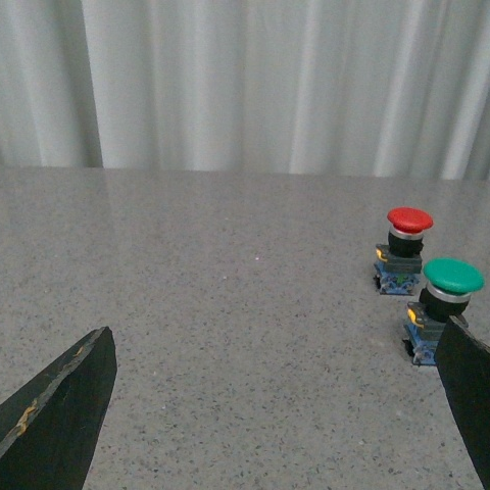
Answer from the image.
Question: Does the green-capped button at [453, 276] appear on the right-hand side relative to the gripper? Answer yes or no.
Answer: yes

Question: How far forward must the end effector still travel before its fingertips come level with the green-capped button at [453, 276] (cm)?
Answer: 14.7 cm

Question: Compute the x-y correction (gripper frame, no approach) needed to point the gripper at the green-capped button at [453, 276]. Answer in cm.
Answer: 13.8 cm to the right, then 8.3 cm down

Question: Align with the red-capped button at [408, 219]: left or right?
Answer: right

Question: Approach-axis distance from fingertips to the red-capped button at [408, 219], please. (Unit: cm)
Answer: 23.6 cm

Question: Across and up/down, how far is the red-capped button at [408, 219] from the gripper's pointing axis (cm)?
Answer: 14.2 cm to the right, then 8.4 cm down

